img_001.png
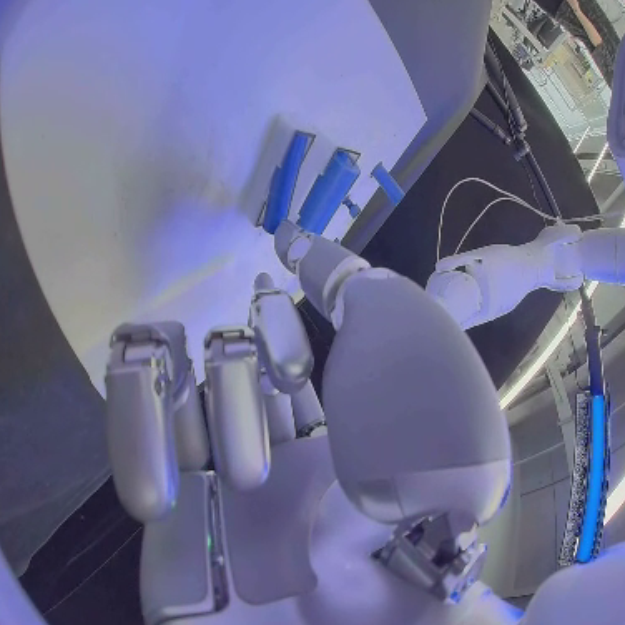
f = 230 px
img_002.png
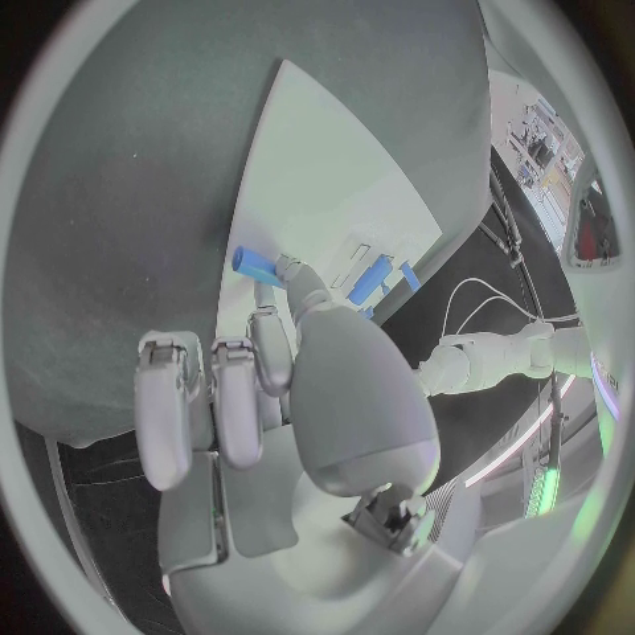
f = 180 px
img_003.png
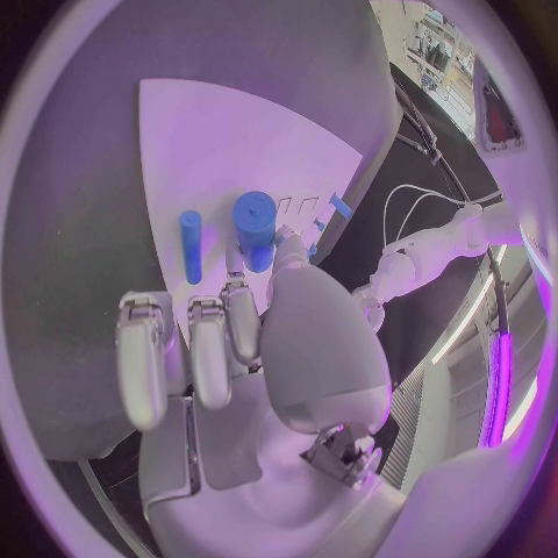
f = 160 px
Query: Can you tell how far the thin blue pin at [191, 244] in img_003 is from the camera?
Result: ~0.094 metres
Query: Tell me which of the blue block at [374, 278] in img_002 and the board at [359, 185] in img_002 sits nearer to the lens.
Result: the board
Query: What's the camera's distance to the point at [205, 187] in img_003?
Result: ~0.091 metres
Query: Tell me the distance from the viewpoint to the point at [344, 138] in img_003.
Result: ~0.175 metres
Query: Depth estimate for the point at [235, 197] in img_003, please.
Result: ~0.117 metres
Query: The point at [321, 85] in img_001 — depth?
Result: ~0.095 metres
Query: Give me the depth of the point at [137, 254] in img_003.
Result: ~0.082 metres
